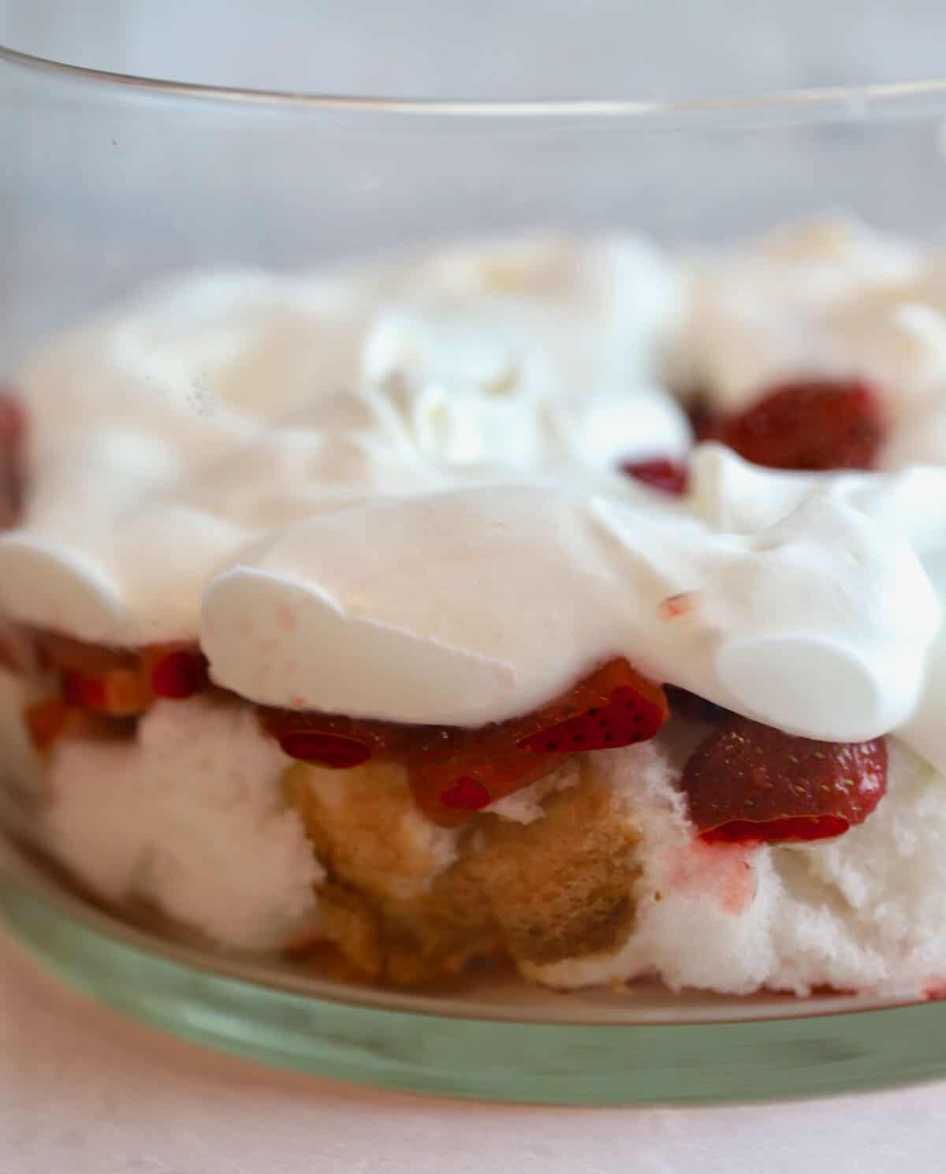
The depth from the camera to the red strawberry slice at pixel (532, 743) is 0.277 metres.
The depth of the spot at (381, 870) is 0.291 metres.
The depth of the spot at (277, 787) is 0.297 metres.
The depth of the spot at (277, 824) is 0.300 metres.
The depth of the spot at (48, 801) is 0.334 metres.
